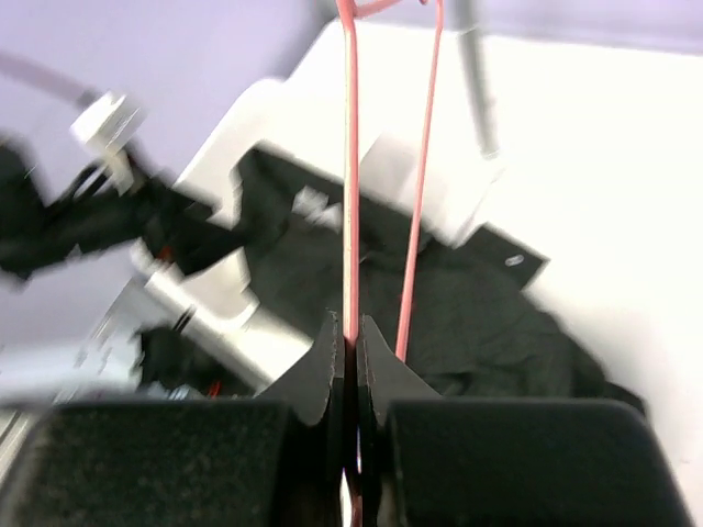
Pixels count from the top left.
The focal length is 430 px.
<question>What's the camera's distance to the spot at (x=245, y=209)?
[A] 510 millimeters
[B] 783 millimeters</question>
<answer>A</answer>
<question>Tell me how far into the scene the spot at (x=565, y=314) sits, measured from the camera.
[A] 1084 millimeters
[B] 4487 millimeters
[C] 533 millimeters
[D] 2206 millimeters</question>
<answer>C</answer>
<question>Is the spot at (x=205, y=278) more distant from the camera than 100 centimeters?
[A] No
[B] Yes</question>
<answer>A</answer>
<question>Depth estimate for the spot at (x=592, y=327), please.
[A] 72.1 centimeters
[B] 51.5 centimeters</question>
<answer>B</answer>
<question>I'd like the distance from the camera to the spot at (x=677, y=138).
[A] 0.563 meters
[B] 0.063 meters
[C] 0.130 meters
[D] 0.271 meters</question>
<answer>A</answer>
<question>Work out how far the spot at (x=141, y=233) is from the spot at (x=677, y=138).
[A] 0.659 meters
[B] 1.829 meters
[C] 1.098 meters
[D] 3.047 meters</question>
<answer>A</answer>
